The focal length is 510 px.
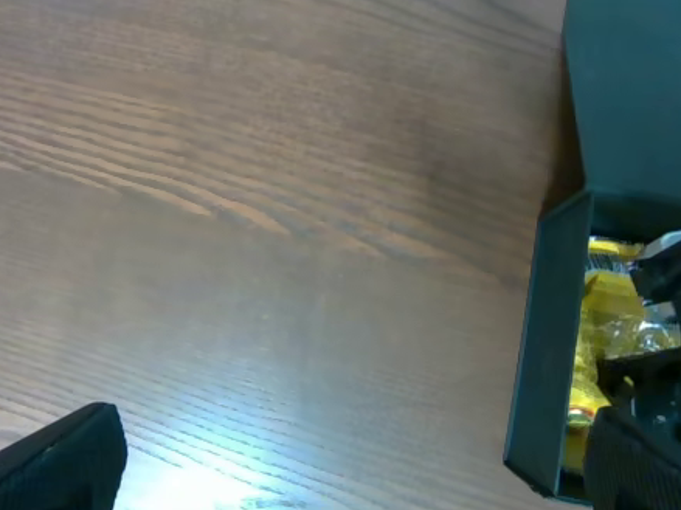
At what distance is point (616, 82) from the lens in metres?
0.369

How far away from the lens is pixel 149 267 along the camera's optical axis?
38.5 centimetres

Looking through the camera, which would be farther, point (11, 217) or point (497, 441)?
point (11, 217)

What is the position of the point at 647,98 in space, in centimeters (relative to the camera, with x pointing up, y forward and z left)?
(11.4, 36.0, -22.4)

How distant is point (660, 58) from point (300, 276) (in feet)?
1.093

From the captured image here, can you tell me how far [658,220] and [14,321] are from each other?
1.507ft

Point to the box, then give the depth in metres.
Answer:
[542,346], 0.329 metres

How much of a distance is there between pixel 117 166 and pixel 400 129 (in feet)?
0.743

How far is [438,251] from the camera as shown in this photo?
38.0cm

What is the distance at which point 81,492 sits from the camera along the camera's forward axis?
84 mm

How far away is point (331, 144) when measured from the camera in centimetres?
39.8

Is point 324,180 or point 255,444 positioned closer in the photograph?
point 255,444

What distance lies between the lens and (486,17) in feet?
1.359

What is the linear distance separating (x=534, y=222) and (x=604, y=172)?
0.080 m

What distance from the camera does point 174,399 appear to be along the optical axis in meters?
0.367

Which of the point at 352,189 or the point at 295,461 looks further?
the point at 352,189

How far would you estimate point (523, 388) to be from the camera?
0.348m

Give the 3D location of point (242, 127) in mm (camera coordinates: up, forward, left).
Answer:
(101, 402, 78)
